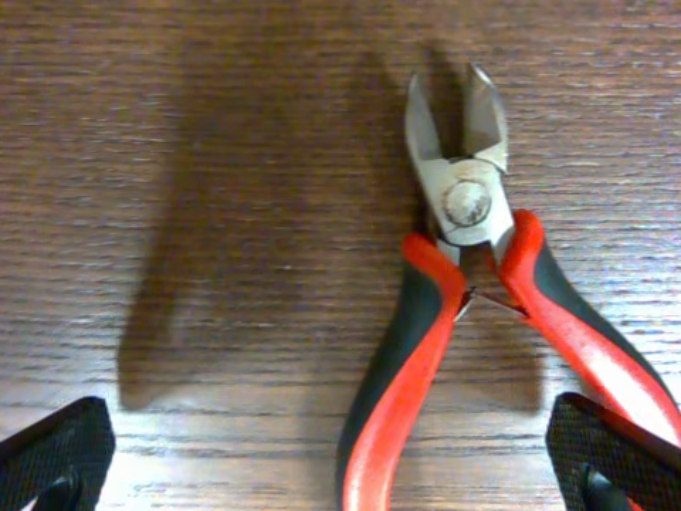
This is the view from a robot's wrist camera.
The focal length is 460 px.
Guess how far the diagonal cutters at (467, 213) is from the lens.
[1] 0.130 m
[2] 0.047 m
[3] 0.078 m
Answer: 3
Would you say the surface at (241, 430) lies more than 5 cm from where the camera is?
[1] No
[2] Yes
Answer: 2
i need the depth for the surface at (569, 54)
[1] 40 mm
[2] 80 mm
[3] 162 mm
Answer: 2
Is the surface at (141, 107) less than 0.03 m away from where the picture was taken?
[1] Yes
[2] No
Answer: 2
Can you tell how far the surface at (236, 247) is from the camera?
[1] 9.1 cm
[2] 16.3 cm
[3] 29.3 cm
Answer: 1
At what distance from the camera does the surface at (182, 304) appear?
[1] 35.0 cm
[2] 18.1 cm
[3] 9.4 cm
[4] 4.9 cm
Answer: 3
